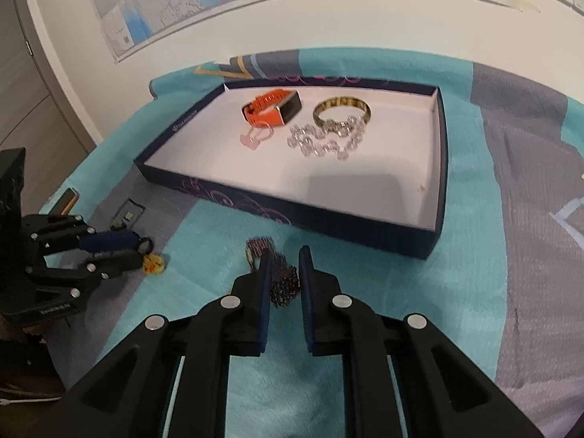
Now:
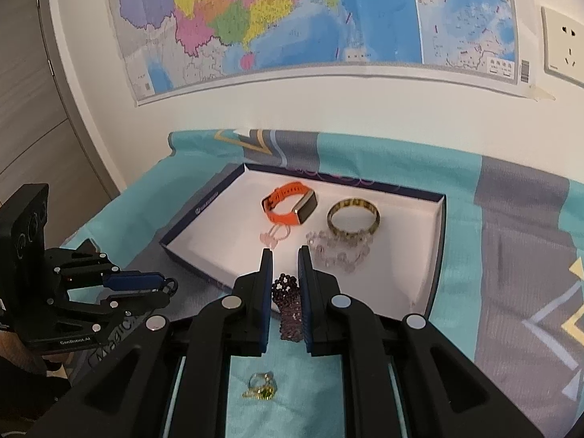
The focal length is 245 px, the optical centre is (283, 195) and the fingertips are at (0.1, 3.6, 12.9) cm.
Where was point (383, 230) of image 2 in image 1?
[375, 121]
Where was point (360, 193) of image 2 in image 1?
[346, 92]
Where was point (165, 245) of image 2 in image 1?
[142, 163]
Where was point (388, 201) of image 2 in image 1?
[378, 97]
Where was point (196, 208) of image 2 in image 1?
[173, 125]
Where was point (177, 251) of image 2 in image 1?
[156, 165]
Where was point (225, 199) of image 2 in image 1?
[204, 117]
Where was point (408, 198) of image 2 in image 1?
[399, 92]
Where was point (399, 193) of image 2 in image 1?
[389, 88]
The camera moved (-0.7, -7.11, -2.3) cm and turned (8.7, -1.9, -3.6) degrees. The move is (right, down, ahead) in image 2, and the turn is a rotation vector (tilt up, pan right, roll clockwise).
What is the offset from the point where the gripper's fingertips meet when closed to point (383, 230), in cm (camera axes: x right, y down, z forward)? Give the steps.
Same point in image 1: (375, 121)
Lens distortion: too large to triangulate
Estimated depth ~ 25.5 cm
Right of the camera ~ 11.1 cm
Down from the camera ~ 3.9 cm
From the fingertips = (right, down, depth) - fingertips = (11.1, 3.9, 25.5) - (0.1, 3.6, 12.9) = (11.0, 0.3, 12.6) cm
Between the fingers? no
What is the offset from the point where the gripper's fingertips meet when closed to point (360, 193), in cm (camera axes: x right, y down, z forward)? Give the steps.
Same point in image 1: (346, 92)
Lens distortion: too large to triangulate
Estimated depth ~ 29.5 cm
Right of the camera ~ 9.6 cm
Down from the camera ~ -0.2 cm
From the fingertips = (right, down, depth) - fingertips = (9.6, -0.2, 29.5) - (0.1, 3.6, 12.9) = (9.5, -3.8, 16.6) cm
Between the fingers? no
